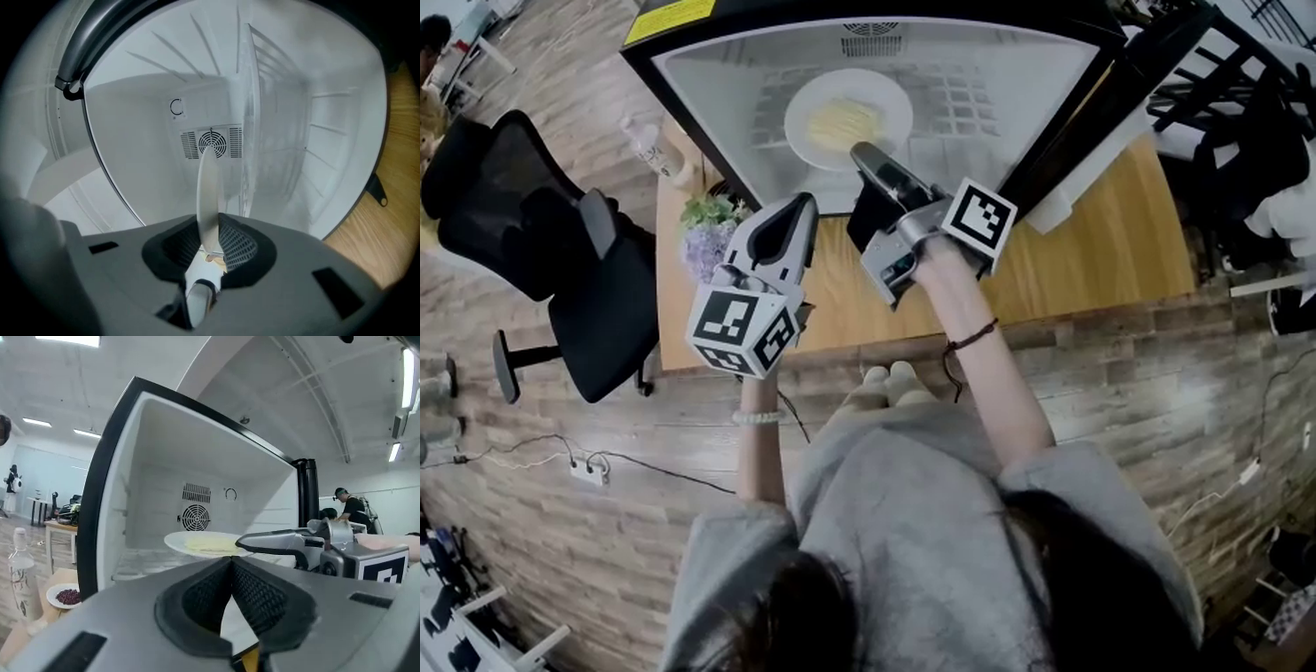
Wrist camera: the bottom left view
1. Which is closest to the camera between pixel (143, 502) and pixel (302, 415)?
Pixel (143, 502)
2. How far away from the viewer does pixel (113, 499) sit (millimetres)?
Roughly 136 millimetres
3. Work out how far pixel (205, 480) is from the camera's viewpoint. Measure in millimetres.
Roughly 399 millimetres
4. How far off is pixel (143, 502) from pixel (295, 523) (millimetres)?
Roughly 378 millimetres
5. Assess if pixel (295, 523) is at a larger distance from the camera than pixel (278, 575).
Yes
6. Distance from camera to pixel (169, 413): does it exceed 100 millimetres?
Yes
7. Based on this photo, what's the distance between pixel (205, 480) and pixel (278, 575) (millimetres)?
Roughly 352 millimetres
